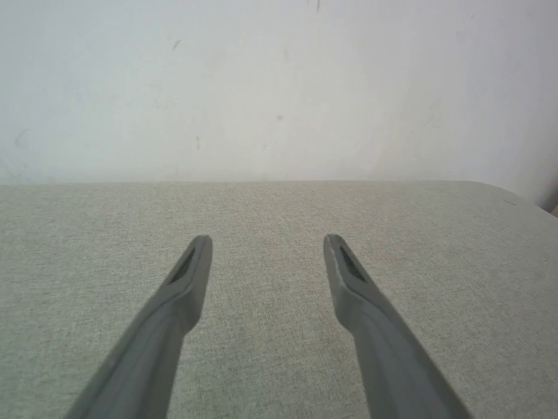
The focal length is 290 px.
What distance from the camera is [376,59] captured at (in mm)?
449

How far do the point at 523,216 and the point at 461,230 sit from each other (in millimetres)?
167

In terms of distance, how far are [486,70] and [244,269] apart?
0.593m

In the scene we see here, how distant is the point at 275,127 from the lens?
0.468 metres

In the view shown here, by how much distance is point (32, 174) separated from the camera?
402 millimetres

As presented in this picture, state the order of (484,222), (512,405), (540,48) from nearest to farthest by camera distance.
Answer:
(512,405)
(484,222)
(540,48)

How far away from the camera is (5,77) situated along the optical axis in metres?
0.332

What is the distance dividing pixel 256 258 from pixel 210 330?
0.070 meters

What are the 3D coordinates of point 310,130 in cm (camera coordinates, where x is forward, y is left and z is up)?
(48.9, -5.4, 13.3)

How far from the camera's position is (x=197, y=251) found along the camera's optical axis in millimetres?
92

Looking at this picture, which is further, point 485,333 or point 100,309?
point 485,333

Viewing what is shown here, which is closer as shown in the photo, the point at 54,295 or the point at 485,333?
the point at 54,295

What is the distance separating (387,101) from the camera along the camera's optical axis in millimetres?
498

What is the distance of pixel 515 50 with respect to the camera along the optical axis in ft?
1.668

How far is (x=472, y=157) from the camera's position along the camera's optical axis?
2.105ft

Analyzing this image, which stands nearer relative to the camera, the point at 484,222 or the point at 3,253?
the point at 3,253

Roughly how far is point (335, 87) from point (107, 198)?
364 mm

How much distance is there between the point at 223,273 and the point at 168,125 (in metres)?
0.301

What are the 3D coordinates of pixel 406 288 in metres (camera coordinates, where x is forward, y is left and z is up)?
(0.218, -0.099, -0.061)

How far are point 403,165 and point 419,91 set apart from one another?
0.149 metres

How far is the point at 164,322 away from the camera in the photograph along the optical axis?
0.069m

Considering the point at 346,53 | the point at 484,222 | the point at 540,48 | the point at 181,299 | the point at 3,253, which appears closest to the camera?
the point at 181,299

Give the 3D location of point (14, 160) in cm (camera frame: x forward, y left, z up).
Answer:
(38.5, 36.7, 6.9)
